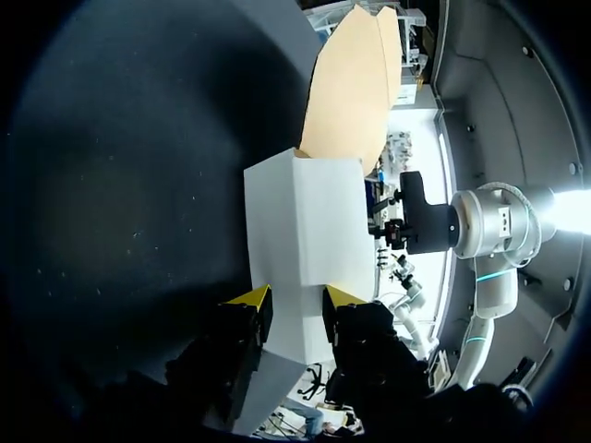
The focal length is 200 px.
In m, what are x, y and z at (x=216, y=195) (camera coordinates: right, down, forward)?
(-0.046, -0.012, 0.104)

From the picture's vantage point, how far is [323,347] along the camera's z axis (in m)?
0.109

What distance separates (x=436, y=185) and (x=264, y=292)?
5.279 metres

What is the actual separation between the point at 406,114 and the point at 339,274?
5.234m

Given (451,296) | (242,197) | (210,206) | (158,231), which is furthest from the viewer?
(451,296)

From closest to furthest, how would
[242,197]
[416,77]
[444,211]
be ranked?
[242,197] < [444,211] < [416,77]

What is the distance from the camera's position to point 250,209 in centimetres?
12.3

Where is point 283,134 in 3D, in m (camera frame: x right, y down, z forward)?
(-0.014, -0.079, 0.176)

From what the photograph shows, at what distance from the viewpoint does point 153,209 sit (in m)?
0.069

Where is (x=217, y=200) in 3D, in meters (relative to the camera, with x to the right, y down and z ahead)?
(-0.046, -0.009, 0.105)

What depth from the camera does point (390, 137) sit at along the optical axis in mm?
4367

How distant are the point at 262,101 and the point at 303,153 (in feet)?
0.246

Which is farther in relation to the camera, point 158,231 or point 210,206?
point 210,206

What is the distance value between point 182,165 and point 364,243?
12.3 cm

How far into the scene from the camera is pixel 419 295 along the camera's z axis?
111.3 cm

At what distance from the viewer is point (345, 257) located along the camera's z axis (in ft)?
0.393

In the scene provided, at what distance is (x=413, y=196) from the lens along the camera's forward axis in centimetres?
21.9

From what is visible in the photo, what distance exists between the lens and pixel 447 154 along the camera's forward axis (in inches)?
139.74

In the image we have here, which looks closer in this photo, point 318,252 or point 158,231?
point 158,231

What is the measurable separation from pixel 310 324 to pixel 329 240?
55 mm

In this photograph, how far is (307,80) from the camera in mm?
250

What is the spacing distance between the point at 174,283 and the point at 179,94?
97 mm

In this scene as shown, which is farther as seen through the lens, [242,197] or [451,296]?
[451,296]
